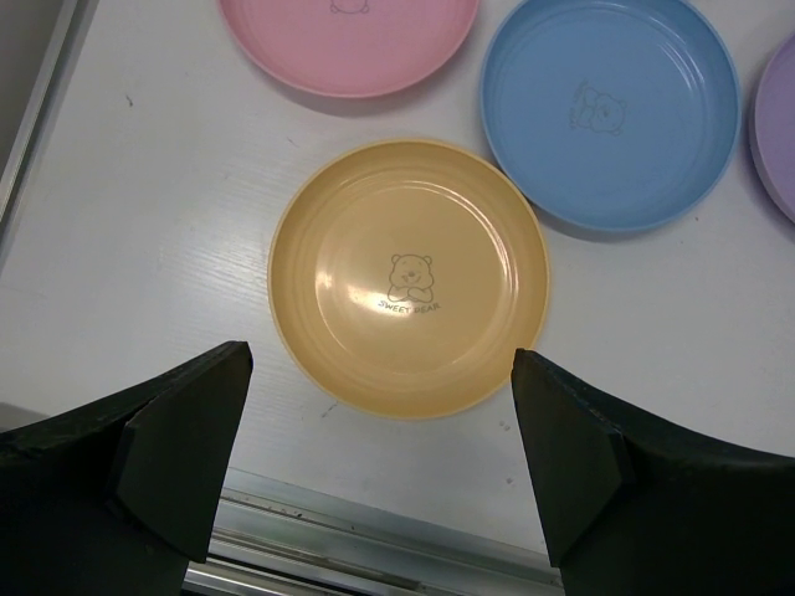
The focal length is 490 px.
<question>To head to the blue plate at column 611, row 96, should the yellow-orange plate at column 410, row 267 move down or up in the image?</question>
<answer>up</answer>
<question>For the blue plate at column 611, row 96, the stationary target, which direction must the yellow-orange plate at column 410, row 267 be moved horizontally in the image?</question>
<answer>right</answer>
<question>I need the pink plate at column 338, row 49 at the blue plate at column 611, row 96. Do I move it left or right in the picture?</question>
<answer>right</answer>
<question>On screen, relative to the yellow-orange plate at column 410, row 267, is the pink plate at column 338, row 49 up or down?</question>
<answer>up</answer>
